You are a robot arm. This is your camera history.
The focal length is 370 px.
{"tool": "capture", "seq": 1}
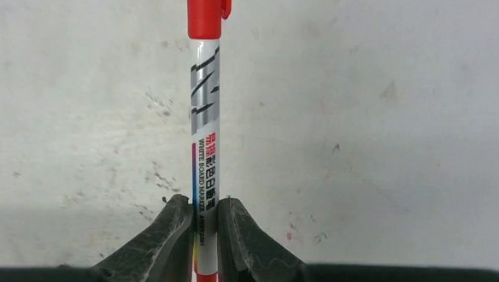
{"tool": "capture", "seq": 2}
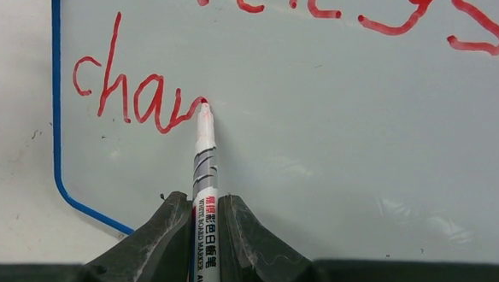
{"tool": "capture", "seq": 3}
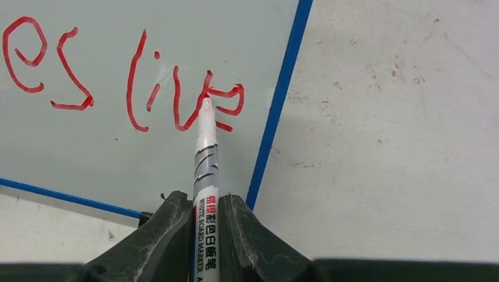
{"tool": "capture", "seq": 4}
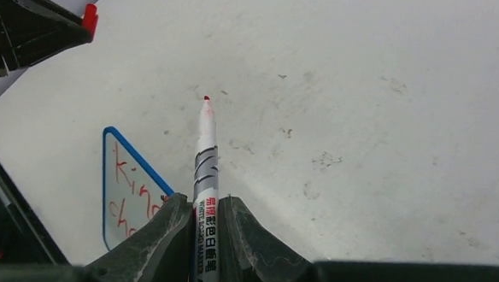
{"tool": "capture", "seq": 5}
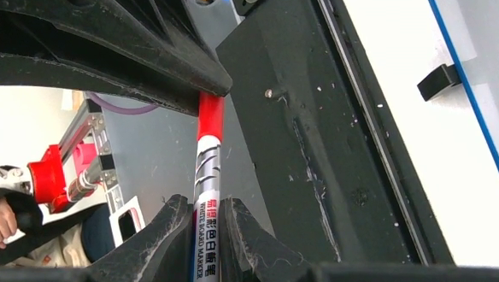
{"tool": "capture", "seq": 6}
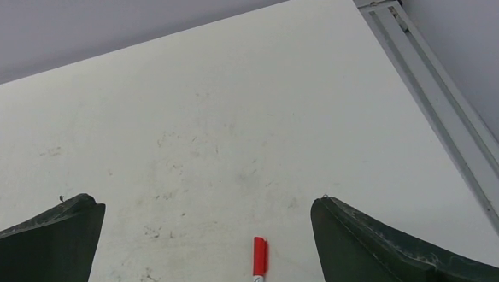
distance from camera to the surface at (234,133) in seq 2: 18.9 centimetres.
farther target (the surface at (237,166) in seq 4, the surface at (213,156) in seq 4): The surface at (237,166) in seq 4.
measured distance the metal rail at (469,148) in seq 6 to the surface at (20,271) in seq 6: 47.0 centimetres.
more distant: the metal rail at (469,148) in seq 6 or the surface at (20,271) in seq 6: The metal rail at (469,148) in seq 6.
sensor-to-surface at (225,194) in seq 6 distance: 44.6 centimetres.
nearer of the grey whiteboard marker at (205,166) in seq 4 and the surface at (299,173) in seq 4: The grey whiteboard marker at (205,166) in seq 4.
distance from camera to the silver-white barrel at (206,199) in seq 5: 13.6 centimetres.
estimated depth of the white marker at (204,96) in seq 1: 12.2 centimetres.
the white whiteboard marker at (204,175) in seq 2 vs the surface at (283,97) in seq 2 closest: The white whiteboard marker at (204,175) in seq 2.
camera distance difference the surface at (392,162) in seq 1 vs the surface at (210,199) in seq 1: 14.6 centimetres.
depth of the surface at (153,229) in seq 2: 9.7 centimetres.
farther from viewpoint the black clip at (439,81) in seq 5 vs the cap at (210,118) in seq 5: The black clip.
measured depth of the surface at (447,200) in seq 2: 16.4 centimetres.
